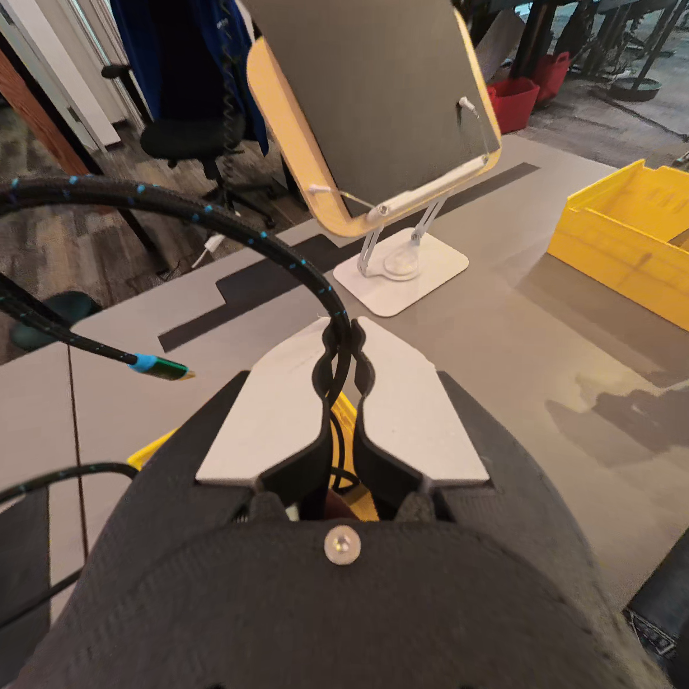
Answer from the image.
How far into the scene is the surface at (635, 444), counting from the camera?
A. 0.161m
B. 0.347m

B

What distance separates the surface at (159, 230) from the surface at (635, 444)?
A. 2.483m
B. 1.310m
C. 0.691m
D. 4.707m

A

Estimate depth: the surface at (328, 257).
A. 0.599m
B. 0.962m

A

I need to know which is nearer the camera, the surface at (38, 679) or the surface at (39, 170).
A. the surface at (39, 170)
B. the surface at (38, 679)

B

